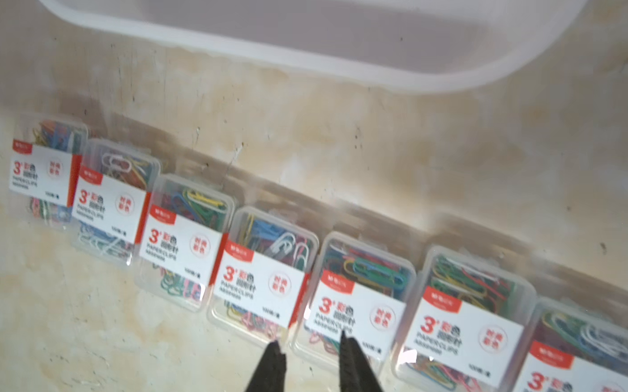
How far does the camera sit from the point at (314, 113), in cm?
18.4 centimeters
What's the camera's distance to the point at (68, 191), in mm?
196 millimeters
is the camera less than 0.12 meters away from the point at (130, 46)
No
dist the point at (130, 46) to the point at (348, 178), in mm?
173 millimeters
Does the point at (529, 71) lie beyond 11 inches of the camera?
No
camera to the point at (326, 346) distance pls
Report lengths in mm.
194 millimeters
